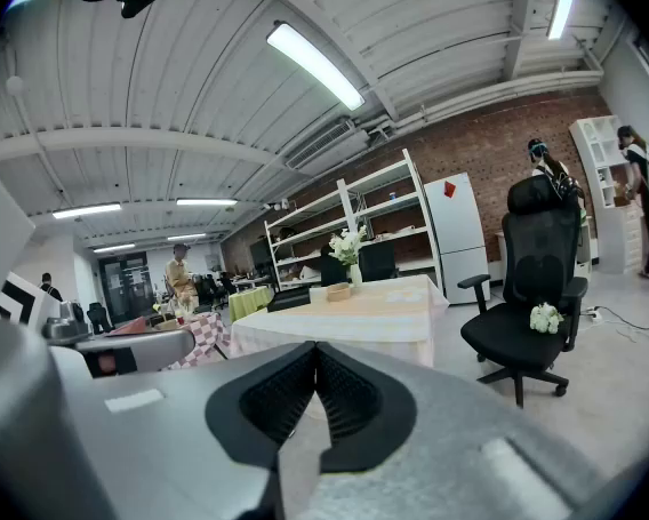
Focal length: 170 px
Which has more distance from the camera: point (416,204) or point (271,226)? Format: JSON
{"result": "point (271,226)"}
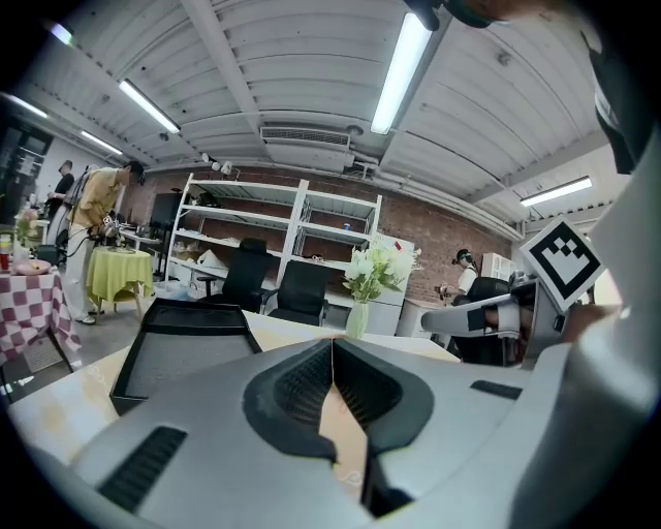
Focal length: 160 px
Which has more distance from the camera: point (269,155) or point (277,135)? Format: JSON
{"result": "point (269,155)"}
